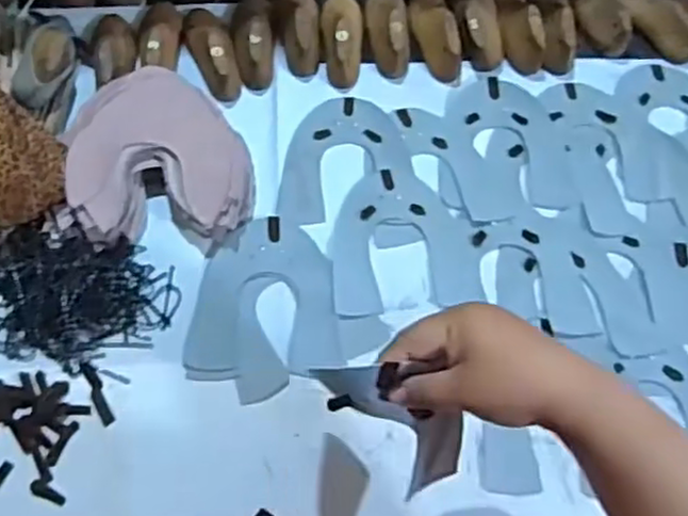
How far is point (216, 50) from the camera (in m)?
0.853
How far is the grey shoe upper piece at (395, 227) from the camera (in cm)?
78.2
